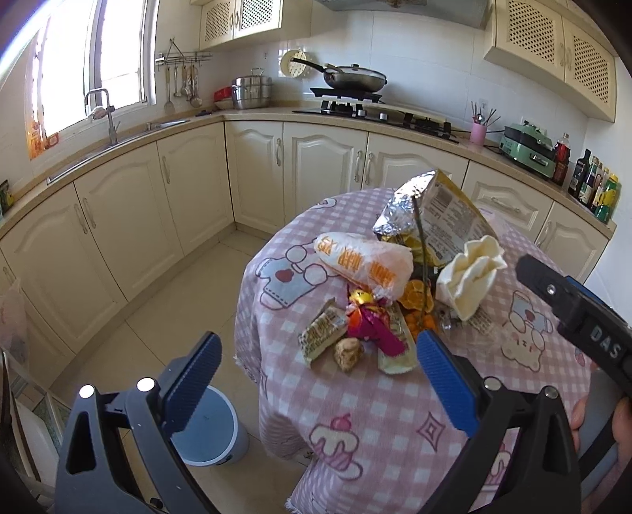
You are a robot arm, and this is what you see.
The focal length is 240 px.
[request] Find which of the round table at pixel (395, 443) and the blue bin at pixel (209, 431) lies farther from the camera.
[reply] The blue bin.
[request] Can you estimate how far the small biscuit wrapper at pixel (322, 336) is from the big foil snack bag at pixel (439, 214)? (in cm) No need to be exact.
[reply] 20 cm.
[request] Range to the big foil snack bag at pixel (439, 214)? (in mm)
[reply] 262 mm.
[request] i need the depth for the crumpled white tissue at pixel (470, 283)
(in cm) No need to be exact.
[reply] 17 cm.
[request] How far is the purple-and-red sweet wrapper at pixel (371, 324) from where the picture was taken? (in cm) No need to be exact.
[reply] 18 cm.
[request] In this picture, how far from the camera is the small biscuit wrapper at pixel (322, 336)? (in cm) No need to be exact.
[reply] 20 cm.
